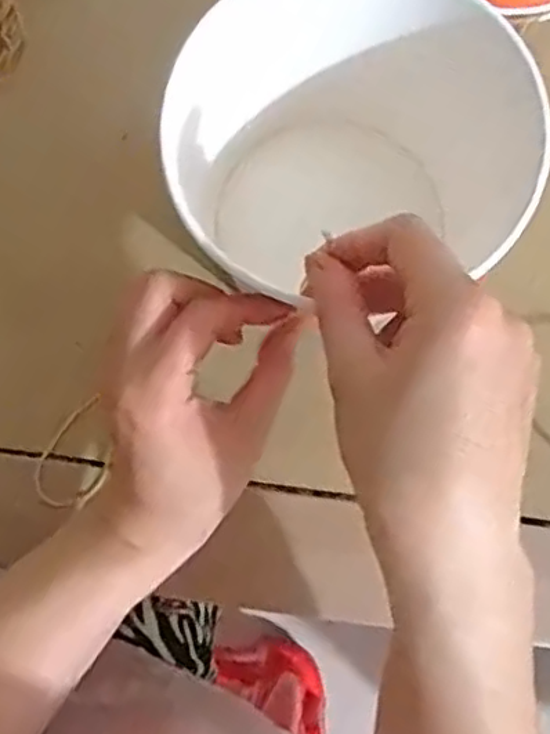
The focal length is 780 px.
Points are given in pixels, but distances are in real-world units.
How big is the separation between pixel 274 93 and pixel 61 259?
10.77 inches

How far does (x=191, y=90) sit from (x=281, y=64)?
0.209 feet

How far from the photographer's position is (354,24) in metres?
0.370

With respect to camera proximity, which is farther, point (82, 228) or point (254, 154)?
point (82, 228)

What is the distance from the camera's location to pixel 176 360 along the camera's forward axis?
0.309 meters

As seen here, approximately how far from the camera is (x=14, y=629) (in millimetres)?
347

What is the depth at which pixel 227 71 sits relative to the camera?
14.13 inches

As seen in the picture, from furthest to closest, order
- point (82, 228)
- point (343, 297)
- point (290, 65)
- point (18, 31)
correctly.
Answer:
point (82, 228) > point (18, 31) > point (290, 65) > point (343, 297)

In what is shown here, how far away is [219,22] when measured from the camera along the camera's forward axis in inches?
13.04

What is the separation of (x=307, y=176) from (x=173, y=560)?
0.224m

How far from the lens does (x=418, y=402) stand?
0.240 m

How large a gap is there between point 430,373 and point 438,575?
60 mm

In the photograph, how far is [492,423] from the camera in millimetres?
242

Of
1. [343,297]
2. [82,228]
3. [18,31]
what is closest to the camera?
[343,297]

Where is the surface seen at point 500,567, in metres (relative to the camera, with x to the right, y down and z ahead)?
(0.070, 0.061, 0.254)

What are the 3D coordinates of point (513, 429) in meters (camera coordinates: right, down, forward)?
(0.074, 0.019, 0.251)

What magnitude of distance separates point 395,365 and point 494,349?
30 mm

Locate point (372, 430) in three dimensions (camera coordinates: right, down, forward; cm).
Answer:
(3.0, 1.9, 24.8)

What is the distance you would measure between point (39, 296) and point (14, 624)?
12.71 inches

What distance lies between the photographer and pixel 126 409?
307 millimetres

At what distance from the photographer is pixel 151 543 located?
0.339 m

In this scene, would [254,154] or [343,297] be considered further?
[254,154]

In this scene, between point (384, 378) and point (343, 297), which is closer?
point (384, 378)
